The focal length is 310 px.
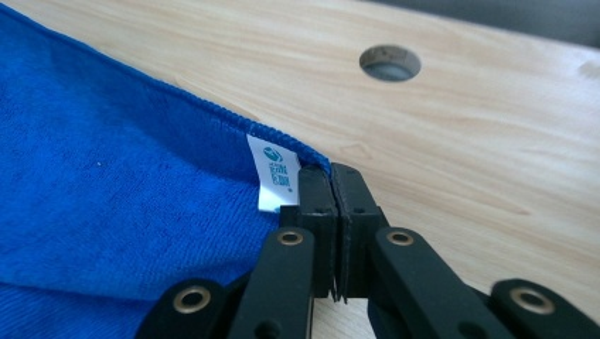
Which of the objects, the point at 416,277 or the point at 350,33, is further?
the point at 350,33

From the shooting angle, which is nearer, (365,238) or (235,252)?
(365,238)

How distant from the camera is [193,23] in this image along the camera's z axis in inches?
11.91

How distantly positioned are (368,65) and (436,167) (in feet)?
0.362

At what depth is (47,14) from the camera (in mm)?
326

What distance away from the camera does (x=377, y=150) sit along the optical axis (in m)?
0.201

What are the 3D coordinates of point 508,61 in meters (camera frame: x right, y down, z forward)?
(0.169, -0.087, 0.247)

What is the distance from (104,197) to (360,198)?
0.172 metres

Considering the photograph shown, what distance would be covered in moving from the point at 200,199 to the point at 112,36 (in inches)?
8.80

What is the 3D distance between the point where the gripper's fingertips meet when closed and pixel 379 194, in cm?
8.1

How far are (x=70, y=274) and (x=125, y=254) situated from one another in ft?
0.092

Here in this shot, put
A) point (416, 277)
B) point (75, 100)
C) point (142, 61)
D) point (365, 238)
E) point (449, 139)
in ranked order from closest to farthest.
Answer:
point (416, 277) < point (365, 238) < point (449, 139) < point (75, 100) < point (142, 61)

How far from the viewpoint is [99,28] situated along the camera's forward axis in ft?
1.002

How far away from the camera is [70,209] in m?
0.186

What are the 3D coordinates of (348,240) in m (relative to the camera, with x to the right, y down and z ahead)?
(0.013, 0.018, 0.079)

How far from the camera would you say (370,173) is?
19.1 cm

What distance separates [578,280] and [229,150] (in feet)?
0.623

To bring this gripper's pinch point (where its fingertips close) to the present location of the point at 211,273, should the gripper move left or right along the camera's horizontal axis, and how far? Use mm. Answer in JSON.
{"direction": "left", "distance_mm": 54}

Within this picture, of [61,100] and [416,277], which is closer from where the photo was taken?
[416,277]

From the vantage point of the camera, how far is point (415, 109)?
221mm

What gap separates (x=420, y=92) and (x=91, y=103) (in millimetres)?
245

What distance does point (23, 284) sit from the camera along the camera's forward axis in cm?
15.7

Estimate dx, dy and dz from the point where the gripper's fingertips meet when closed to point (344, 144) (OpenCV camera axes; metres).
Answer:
(0.021, -0.023, 0.093)

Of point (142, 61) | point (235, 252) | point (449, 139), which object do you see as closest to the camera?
point (235, 252)

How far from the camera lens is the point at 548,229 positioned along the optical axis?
16.5 cm

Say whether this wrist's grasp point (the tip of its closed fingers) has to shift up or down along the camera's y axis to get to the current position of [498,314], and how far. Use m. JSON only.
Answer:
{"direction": "down", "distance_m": 0.020}

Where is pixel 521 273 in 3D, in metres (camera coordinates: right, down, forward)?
(0.111, 0.052, 0.153)
